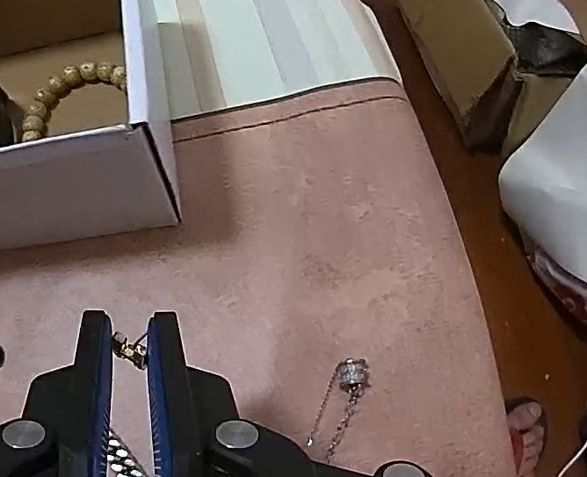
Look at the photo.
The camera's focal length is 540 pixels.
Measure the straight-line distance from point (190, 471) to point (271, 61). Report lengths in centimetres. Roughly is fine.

21 centimetres

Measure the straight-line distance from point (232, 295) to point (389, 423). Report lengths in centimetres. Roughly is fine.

8 centimetres

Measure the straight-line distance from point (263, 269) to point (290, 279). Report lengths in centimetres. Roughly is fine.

1 centimetre

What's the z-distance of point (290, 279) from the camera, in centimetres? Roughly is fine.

21 centimetres

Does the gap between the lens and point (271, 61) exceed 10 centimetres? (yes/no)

Yes

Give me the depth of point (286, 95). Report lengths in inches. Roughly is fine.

9 inches

